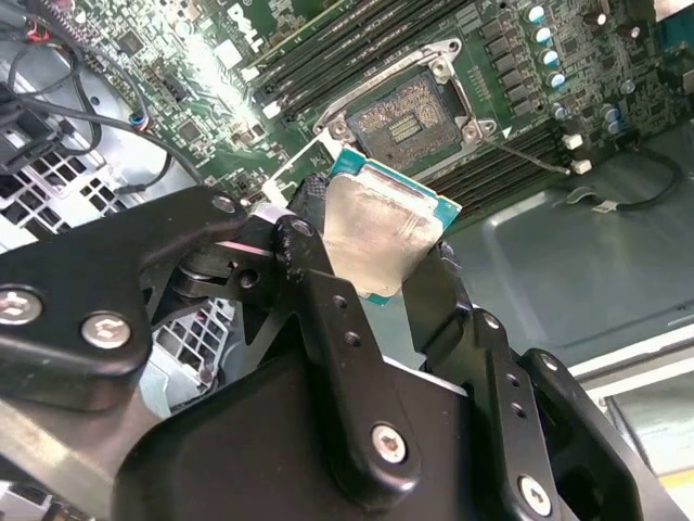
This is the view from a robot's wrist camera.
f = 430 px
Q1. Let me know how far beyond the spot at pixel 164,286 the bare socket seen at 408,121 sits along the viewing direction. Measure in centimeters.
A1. approximately 18.5 centimetres

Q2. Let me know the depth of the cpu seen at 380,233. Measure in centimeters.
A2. approximately 14.6 centimetres

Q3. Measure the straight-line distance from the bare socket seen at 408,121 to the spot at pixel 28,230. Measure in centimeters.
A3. approximately 23.6 centimetres

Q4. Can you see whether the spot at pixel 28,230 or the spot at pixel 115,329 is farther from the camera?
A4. the spot at pixel 28,230

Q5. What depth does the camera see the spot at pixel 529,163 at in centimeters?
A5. approximately 28.9 centimetres

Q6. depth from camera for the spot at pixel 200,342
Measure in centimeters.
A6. approximately 32.9 centimetres

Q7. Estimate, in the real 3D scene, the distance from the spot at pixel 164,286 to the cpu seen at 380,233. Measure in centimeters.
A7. approximately 7.6 centimetres

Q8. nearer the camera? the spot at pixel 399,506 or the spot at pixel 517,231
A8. the spot at pixel 399,506

